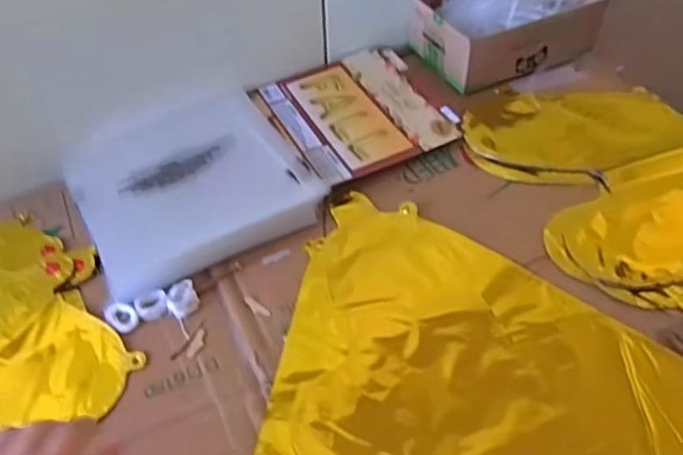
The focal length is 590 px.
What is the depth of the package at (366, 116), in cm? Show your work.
Edges: (248, 93), (460, 136)
True size ≈ 24.3 cm
Apparent size = √((460 − 248)² + (136 − 93)²) = 216 px
Depth = focal length × true size / apparent size = 590 × 24.3 / 216 = 66.4 cm
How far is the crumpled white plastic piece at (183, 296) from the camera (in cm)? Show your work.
Edges: (175, 283), (188, 315)
True size ≈ 3.1 cm
Apparent size = √((188 − 175)² + (315 − 283)²) = 35 px
Depth = focal length × true size / apparent size = 590 × 3.1 / 35 = 52.3 cm
